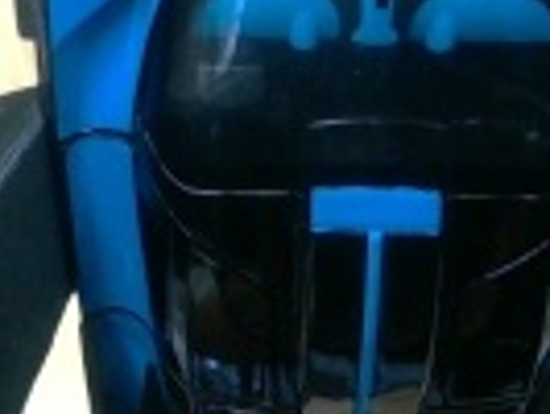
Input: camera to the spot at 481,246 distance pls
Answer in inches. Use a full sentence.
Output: Measured from the camera, the spot at 481,246 is 3.2 in away.
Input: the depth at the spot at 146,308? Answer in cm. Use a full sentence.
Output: From the lens, the spot at 146,308 is about 8.8 cm away.
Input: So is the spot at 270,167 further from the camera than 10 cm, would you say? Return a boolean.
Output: False
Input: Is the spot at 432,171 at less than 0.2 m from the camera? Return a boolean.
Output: True
